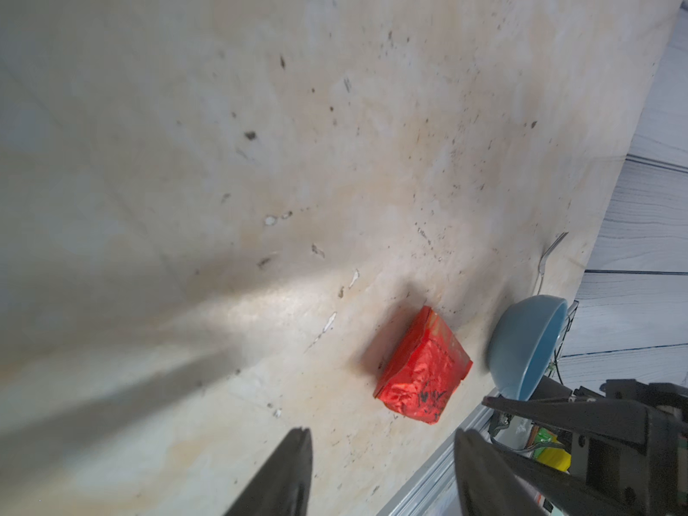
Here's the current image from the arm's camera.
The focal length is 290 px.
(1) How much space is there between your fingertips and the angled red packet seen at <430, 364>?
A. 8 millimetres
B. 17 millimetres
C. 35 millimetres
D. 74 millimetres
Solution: D.
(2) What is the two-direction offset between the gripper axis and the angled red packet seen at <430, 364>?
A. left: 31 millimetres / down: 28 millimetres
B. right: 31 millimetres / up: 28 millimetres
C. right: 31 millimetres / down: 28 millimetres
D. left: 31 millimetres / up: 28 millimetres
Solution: C.
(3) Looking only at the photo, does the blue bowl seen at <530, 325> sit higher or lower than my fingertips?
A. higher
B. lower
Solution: A.
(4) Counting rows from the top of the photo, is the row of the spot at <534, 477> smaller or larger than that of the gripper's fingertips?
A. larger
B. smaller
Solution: A.
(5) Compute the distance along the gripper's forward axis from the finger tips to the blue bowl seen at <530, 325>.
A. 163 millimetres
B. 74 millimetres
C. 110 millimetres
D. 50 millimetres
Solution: A.
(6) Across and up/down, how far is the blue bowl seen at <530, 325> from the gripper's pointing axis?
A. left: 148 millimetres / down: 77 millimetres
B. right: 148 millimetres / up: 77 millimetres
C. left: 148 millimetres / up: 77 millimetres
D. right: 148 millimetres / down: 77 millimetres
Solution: D.
